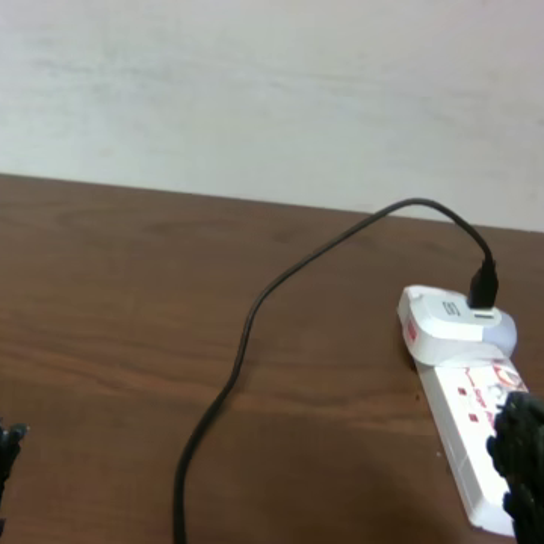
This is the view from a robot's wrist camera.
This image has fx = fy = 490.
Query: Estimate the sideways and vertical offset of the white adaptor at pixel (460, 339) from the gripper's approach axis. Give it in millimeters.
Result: Right 146mm, down 104mm.
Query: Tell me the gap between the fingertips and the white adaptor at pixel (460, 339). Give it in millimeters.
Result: 271mm.
